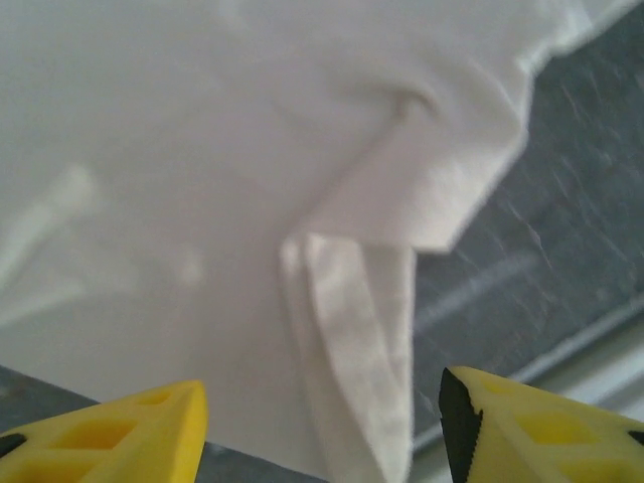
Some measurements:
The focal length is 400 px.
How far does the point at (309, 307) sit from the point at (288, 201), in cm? approximately 4.0 cm
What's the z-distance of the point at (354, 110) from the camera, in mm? approximately 146 mm
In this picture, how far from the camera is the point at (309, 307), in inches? approximately 5.8 in
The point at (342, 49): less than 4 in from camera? no
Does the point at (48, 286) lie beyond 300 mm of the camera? no
